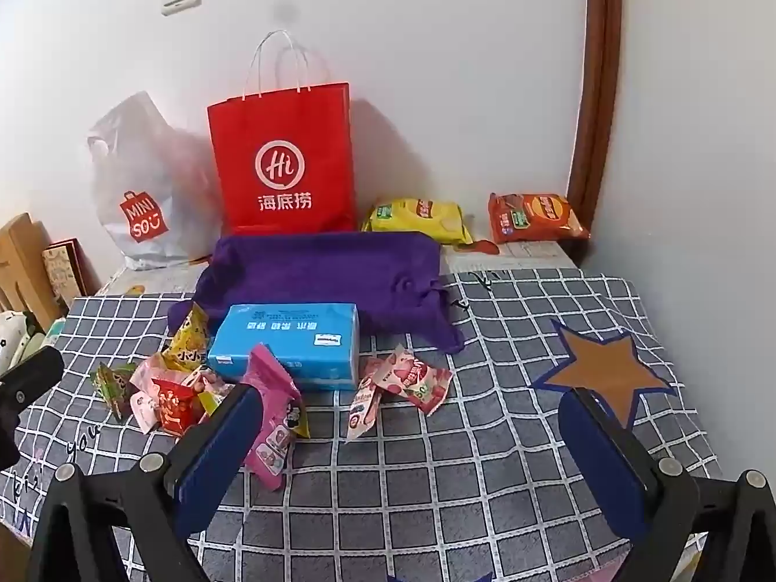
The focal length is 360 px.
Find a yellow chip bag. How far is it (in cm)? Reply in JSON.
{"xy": [440, 221], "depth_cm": 62.9}
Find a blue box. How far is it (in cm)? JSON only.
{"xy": [315, 338], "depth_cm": 34.9}
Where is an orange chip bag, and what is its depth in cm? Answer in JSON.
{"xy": [517, 216], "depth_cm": 65.1}
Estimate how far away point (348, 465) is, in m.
0.29
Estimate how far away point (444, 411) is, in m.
0.35
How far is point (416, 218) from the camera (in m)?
0.63
